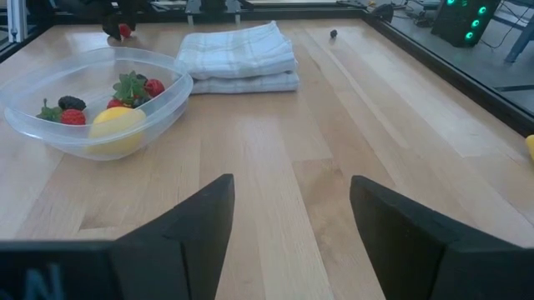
(1) Which half of the photo could you skip when looking for the yellow lemon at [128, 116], right or left?
1) right
2) left
Solution: 1
(2) If each half of the frame held a separate inventory, which half's inventory, left or right, would contain the container at [80, 77]?
1) right
2) left
Solution: 2
(3) Of right or left, which half of the picture lacks the yellow lemon?
1) right
2) left
Solution: 1
(4) If the container at [80, 77] were pushed to the left in the image, would it end up nearer the photo's centre?
1) no
2) yes
Solution: 1
